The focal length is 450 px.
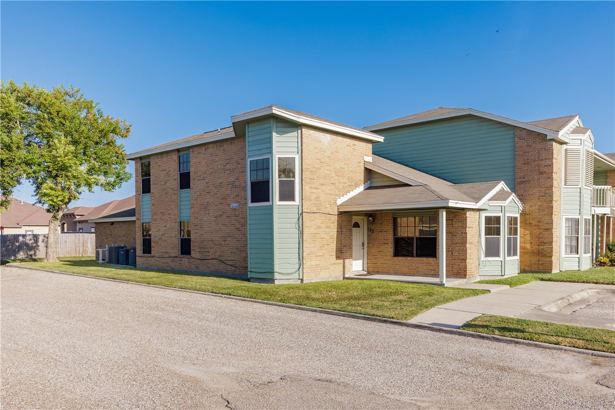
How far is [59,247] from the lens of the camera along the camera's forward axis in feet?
111

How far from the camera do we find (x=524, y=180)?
61.1 ft

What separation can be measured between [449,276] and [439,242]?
1.75 metres

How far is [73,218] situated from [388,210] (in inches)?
1719

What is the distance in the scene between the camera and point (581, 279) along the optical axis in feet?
53.2

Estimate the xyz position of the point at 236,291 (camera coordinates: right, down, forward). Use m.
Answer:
(-2.11, 2.56, 13.35)

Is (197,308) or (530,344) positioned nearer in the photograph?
(530,344)

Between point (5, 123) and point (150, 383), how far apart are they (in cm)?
2591

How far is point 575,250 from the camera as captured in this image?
63.3 feet

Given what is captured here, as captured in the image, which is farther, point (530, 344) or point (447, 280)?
point (447, 280)

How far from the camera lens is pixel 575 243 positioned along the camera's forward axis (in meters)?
19.3

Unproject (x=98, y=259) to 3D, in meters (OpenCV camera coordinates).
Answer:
(-12.58, 3.29, 27.11)

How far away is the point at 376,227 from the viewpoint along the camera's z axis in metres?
17.4

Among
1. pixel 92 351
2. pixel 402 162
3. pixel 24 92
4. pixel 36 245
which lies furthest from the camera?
pixel 36 245

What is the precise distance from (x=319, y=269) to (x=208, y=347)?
8.61 metres

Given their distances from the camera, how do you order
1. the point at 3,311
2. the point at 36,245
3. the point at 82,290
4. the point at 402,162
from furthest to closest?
the point at 36,245, the point at 402,162, the point at 82,290, the point at 3,311

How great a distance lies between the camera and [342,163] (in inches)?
666

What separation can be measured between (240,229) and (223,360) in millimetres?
10911

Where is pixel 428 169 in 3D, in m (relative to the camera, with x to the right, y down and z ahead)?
(5.75, -1.70, 21.30)

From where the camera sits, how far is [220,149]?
18328 millimetres

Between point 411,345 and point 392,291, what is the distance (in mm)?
5422

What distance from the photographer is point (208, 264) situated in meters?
18.9

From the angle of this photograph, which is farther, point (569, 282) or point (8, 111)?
point (8, 111)
